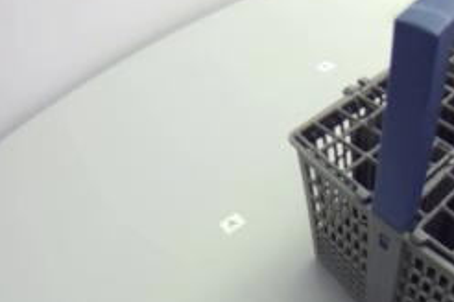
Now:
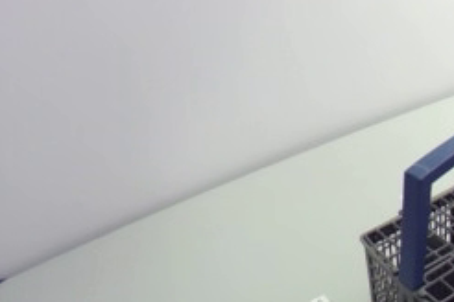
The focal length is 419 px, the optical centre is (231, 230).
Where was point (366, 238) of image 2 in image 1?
[298, 137]
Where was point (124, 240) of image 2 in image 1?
out of view
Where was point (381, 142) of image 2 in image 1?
[283, 6]
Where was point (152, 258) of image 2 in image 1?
[14, 194]
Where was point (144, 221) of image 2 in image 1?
[3, 146]
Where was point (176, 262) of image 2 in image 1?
[41, 193]
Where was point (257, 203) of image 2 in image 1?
[134, 97]
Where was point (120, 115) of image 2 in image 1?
out of view
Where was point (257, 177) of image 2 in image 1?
[132, 65]
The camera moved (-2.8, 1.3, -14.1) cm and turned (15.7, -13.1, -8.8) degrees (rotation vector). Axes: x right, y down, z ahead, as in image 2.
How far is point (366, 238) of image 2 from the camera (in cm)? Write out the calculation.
Same point in image 1: (298, 137)
Lens distortion: too large to triangulate
Estimated depth: about 34.2 cm
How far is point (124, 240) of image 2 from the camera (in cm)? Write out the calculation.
Same point in image 1: out of view, so can't triangulate
Estimated depth: about 71.2 cm
